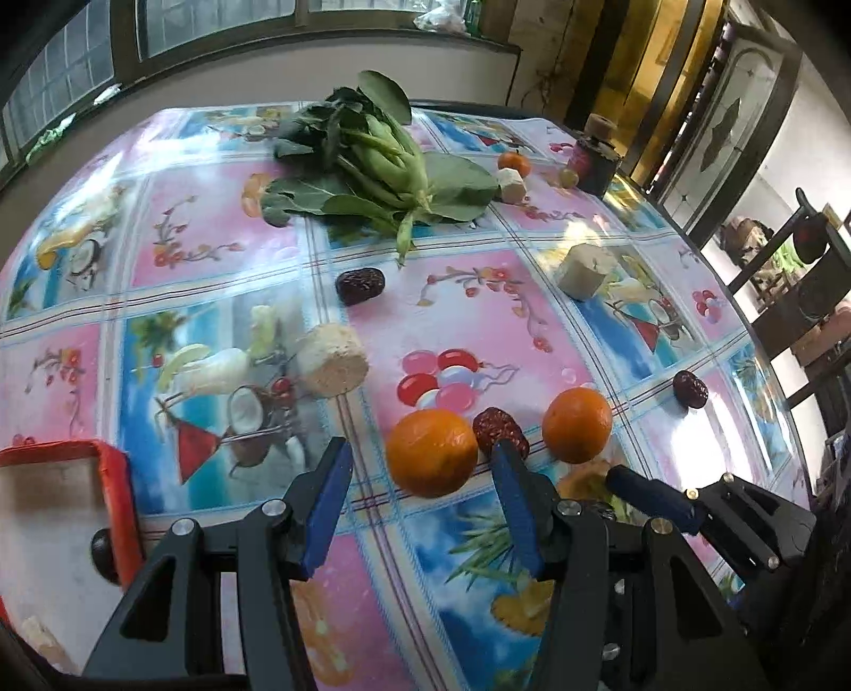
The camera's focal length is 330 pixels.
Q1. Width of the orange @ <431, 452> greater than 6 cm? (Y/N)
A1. N

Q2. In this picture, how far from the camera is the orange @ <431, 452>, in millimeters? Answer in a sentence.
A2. The orange @ <431, 452> lies at roughly 109 mm from the camera.

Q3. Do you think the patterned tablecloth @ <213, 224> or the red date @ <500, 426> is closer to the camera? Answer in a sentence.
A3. Between the patterned tablecloth @ <213, 224> and the red date @ <500, 426>, the one more in the foreground is the red date.

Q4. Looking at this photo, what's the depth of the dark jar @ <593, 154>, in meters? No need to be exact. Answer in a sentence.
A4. The dark jar @ <593, 154> lies at roughly 0.26 m from the camera.

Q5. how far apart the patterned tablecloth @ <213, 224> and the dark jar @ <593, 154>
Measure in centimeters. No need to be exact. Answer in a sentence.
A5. From the patterned tablecloth @ <213, 224> to the dark jar @ <593, 154> it is 35 cm.

